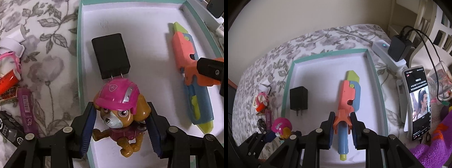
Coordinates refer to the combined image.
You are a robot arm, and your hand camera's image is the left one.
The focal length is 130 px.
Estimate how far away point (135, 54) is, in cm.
19.3
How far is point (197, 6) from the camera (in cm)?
24.6
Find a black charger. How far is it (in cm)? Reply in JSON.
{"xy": [110, 56], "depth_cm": 15.9}
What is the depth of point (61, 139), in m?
0.065
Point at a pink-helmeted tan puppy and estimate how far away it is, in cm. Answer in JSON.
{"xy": [119, 113], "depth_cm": 8.9}
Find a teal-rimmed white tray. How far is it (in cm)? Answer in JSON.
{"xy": [85, 45], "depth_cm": 19.5}
